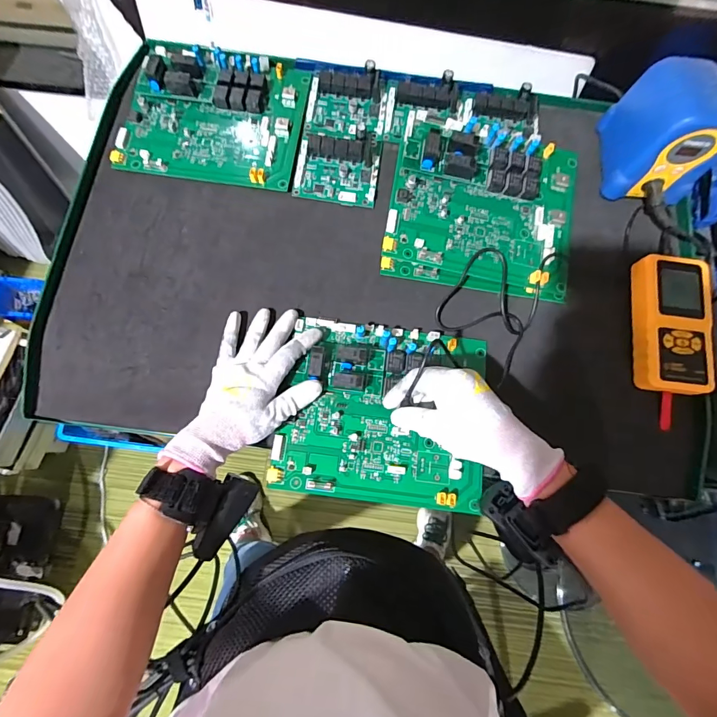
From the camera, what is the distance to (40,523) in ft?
3.424

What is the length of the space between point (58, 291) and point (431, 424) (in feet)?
1.331

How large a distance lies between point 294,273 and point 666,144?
0.399m

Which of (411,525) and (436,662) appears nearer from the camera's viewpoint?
(436,662)

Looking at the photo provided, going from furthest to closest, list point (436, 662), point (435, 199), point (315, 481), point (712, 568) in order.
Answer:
1. point (712, 568)
2. point (435, 199)
3. point (315, 481)
4. point (436, 662)

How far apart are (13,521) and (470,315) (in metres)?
1.257

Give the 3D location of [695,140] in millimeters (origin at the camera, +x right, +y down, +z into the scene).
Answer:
(330, -214, 387)

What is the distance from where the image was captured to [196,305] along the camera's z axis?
427 millimetres

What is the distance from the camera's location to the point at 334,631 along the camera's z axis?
0.293 m

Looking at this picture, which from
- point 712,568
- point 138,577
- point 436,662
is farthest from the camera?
point 712,568

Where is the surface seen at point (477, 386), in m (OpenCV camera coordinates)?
(0.096, 0.022, 0.318)

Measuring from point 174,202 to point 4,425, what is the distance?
76.6 cm

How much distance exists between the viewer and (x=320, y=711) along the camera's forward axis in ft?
0.722

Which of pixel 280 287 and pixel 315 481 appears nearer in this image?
pixel 315 481

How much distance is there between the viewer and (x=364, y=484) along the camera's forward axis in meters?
0.376

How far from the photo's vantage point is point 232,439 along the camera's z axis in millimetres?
333

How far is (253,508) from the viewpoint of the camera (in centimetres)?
116.9

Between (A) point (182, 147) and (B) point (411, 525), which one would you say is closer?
(A) point (182, 147)

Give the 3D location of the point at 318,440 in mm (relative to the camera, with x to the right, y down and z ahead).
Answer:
(-39, 80, 386)

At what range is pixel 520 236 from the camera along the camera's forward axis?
16.85 inches

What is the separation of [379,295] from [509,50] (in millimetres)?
572

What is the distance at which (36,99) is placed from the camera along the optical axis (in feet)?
3.106

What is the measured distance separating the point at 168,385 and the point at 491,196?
39.7 centimetres
